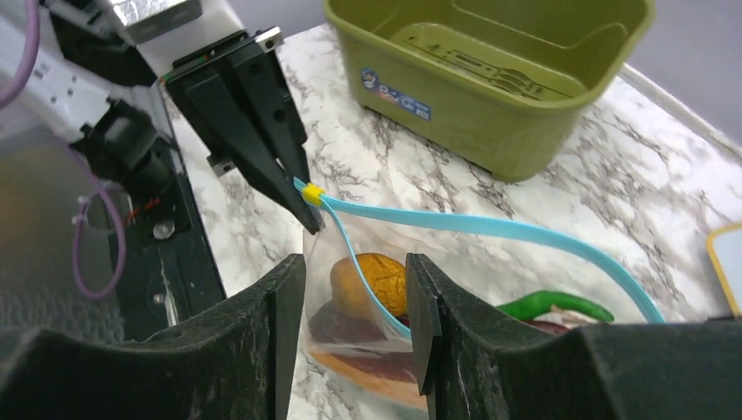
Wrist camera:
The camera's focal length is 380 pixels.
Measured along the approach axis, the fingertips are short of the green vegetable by 0.038 metres.
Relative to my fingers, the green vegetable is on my right.
